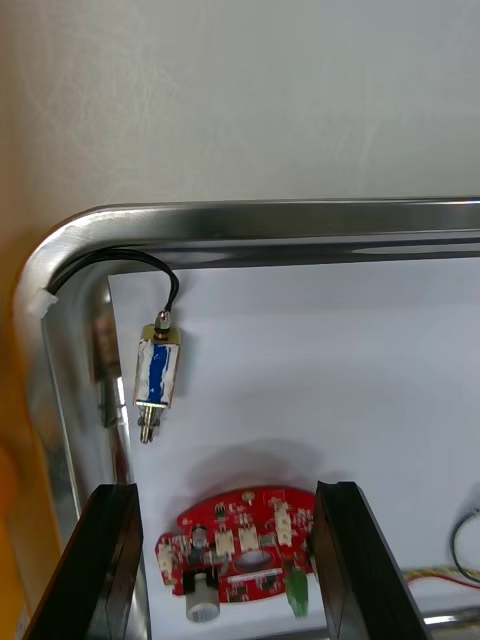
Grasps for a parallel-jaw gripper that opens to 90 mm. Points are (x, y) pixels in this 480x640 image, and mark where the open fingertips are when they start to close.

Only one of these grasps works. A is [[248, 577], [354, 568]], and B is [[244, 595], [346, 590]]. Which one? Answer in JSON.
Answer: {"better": "B", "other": "misses"}

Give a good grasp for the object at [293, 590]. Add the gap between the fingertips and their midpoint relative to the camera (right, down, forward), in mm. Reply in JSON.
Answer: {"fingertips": [[266, 595], [324, 589]], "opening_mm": 31, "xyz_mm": [34, 146, 201]}

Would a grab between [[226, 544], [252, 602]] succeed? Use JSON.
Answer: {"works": false, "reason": "misses"}

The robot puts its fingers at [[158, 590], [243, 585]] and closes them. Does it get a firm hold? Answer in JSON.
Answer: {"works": true}

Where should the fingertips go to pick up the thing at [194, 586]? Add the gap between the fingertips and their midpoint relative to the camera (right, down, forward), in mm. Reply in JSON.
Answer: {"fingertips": [[162, 593], [240, 584]], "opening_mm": 38, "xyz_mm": [-14, 136, 190]}

